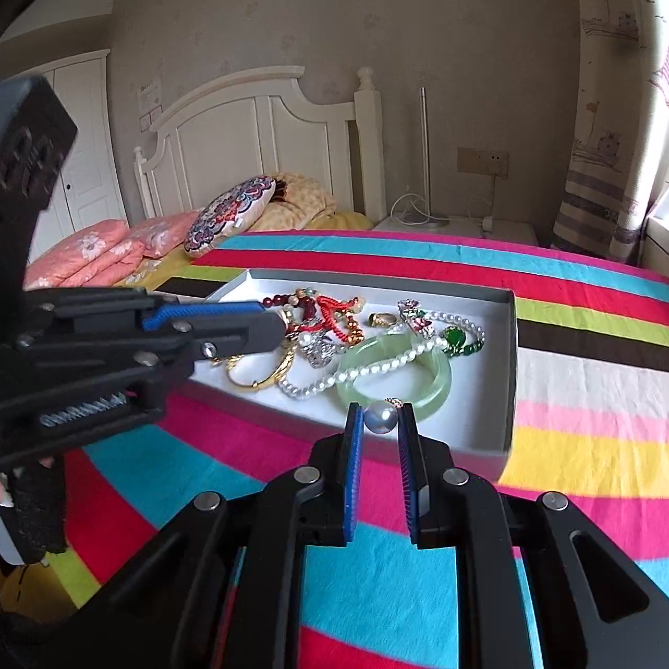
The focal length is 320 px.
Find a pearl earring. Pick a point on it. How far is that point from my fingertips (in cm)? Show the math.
Where the fingertips would meet: pixel (381, 424), depth ~ 12.9 cm
Pearl earring: pixel (383, 416), depth ~ 12.0 cm
Forward = object depth - fingertip depth = 12.0 - 12.9 = -0.9 cm
Right of the fingertips ~ 0.1 cm
Down from the fingertips ~ -0.6 cm
Distance = sqrt(forward**2 + right**2 + down**2) = sqrt((-0.9)**2 + 0.1**2 + (-0.6)**2) = 1.1 cm
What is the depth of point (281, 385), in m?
0.23
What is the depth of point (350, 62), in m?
0.83
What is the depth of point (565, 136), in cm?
76.1
